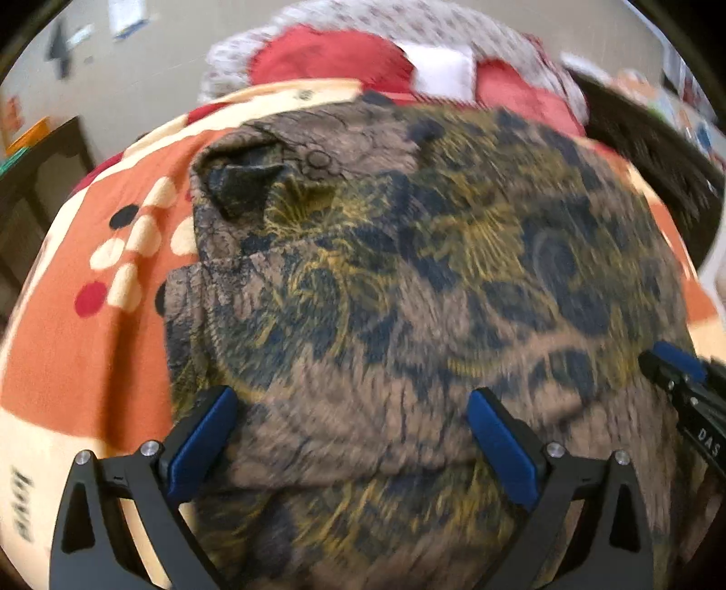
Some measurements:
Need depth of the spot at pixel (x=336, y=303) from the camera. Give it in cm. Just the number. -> 12
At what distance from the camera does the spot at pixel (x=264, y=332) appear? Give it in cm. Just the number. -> 11
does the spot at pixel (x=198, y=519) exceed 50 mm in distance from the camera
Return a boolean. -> True
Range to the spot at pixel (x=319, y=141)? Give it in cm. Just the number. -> 16
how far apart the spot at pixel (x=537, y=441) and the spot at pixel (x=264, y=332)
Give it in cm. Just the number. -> 11
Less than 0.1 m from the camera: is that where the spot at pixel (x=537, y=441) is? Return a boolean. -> True
